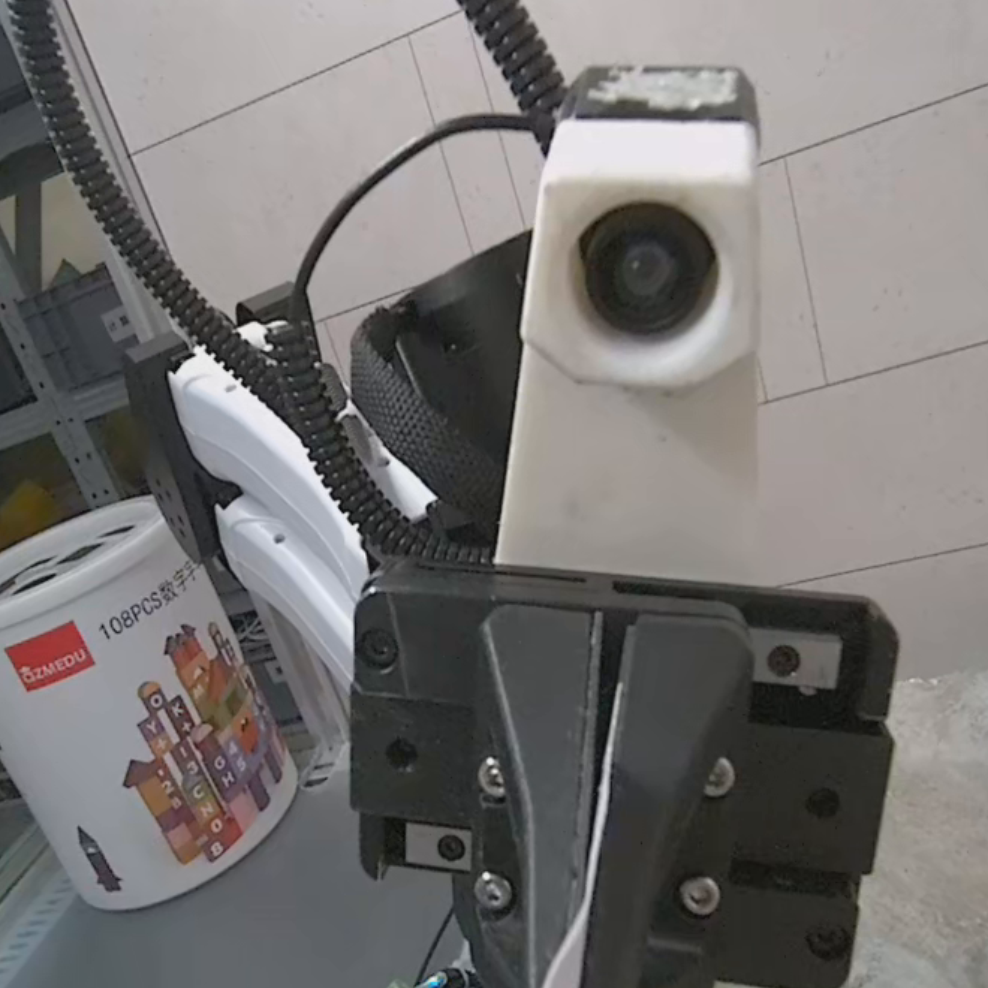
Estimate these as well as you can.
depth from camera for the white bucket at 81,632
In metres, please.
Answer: Close to 0.636 m.
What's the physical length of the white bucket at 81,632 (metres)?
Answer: Best guess, 0.265 m.
